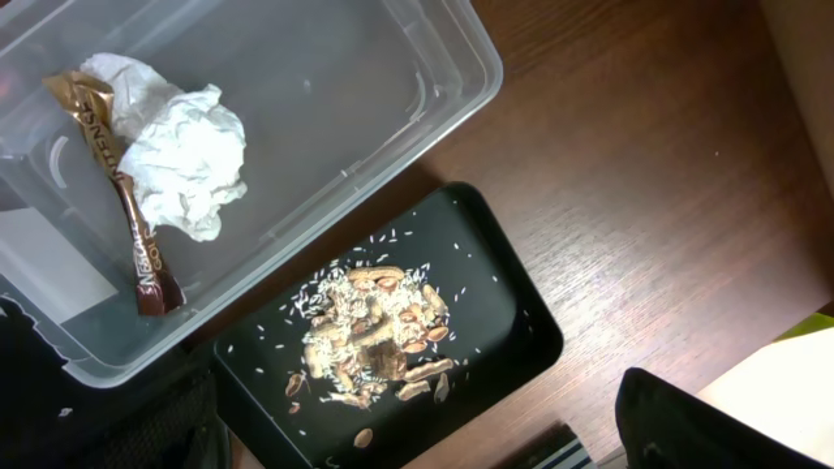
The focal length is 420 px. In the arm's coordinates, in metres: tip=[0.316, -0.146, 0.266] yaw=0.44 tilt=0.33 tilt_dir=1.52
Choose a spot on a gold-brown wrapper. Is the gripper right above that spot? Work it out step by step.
Gold-brown wrapper: at (82, 93)
Going straight down, the gripper lands at: (364, 228)
Error right in the image ≈ -0.183 m
Error up in the image ≈ 0.098 m
Image right, in the arm's axes = (cos(yaw), sin(yaw)) = (cos(0.44), sin(0.44)) = (0.905, 0.426)
Image up, in the arm's axes = (-sin(yaw), cos(yaw)) = (-0.426, 0.905)
Move = error right * image right + error up * image up = -0.183 * (0.905, 0.426) + 0.098 * (-0.426, 0.905) = (-0.207, 0.011) m
Target = tip + move = (0.316, -0.146) + (-0.207, 0.011) = (0.109, -0.135) m
Distance to move = sqrt((-0.207)^2 + 0.011^2) = 0.207 m
Lined up (within 0.02 m)? 0.207 >= 0.02, so no
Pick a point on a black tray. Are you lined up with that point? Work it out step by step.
Black tray: at (502, 323)
Going straight down, the gripper lands at: (364, 228)
Error right in the image ≈ 0.127 m
Error up in the image ≈ -0.093 m
Image right, in the arm's axes = (cos(yaw), sin(yaw)) = (cos(0.44), sin(0.44)) = (0.905, 0.426)
Image up, in the arm's axes = (-sin(yaw), cos(yaw)) = (-0.426, 0.905)
Move = error right * image right + error up * image up = 0.127 * (0.905, 0.426) + (-0.093) * (-0.426, 0.905) = (0.155, -0.030) m
Target = tip + move = (0.316, -0.146) + (0.155, -0.030) = (0.471, -0.176) m
Distance to move = sqrt(0.155^2 + (-0.030)^2) = 0.158 m
Lined up (within 0.02 m)? 0.158 >= 0.02, so no
